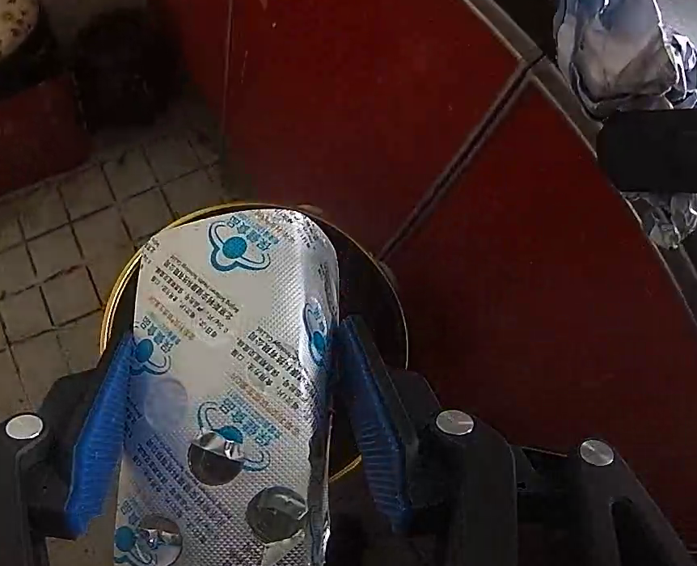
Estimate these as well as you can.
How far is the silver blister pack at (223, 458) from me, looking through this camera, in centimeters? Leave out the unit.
9.3

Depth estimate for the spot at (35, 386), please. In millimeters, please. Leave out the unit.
736

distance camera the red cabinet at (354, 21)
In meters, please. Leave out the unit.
0.394

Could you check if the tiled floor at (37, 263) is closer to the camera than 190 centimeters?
Yes.

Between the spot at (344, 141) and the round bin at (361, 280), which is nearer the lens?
round bin at (361, 280)

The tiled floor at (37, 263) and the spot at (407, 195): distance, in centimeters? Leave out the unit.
72.5

